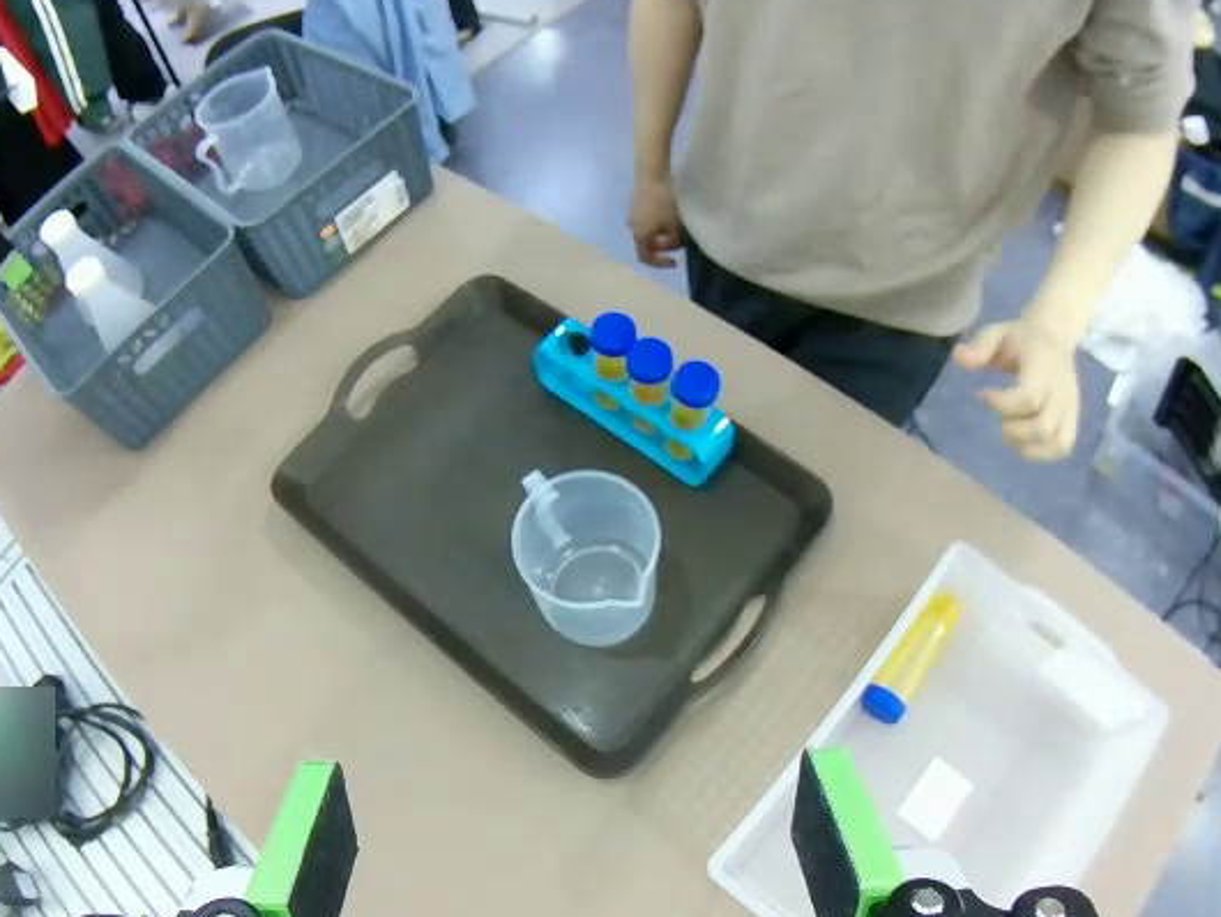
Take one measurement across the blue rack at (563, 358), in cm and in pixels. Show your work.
Physical size ≈ 17.4 cm
Edge pixels: (544, 340), (722, 460)
Size in the image = √((722 - 544)² + (460 - 340)²) = 215 px
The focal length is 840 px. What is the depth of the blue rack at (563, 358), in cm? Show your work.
Distance from the camera = focal length × physical size / size in the image = 840 × 17.4 / 215 = 68.0 cm
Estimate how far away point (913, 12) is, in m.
0.446
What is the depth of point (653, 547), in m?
0.544
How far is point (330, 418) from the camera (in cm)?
70.8
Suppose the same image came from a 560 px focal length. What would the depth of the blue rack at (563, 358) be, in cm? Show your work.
Distance from the camera = focal length × physical size / size in the image = 560 × 17.4 / 215 = 45.3 cm
